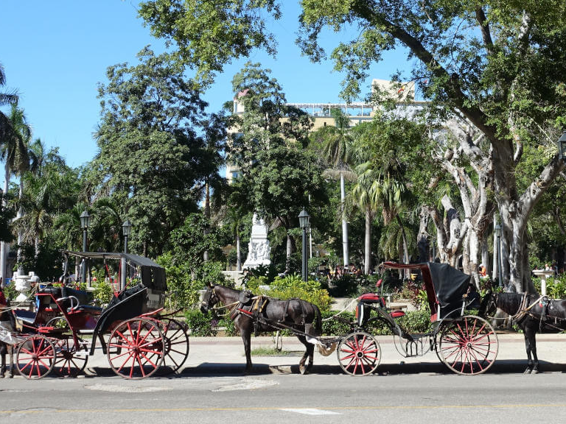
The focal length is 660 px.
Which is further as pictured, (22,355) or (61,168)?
(61,168)

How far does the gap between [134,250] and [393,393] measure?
30096 mm

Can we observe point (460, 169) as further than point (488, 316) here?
Yes

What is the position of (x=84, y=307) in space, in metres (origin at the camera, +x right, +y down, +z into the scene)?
(-3.86, 1.86, 12.95)

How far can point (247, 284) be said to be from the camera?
2266 centimetres

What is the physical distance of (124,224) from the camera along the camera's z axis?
3059 centimetres

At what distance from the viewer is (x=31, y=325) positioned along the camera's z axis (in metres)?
12.7

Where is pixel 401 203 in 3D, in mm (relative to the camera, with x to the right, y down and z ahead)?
(6483, -464, 36236)

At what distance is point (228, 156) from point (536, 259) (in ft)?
127

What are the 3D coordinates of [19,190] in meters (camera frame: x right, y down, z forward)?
(-22.37, -1.85, 56.56)

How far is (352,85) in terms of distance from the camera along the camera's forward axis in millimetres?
20772

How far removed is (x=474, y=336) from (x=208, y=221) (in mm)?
23404

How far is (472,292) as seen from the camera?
12.8 meters

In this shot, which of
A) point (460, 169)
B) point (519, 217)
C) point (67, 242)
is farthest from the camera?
point (67, 242)

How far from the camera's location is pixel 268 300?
13.3 metres

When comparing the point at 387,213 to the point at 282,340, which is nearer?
the point at 282,340

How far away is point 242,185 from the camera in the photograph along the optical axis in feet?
140

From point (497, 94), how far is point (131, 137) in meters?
24.0

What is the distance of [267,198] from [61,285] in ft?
88.8

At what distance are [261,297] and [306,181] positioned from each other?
28341mm

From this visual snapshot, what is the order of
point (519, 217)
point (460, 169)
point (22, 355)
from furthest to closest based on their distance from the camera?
1. point (460, 169)
2. point (519, 217)
3. point (22, 355)

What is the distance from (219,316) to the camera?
44.4ft

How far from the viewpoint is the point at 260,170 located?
4140 centimetres
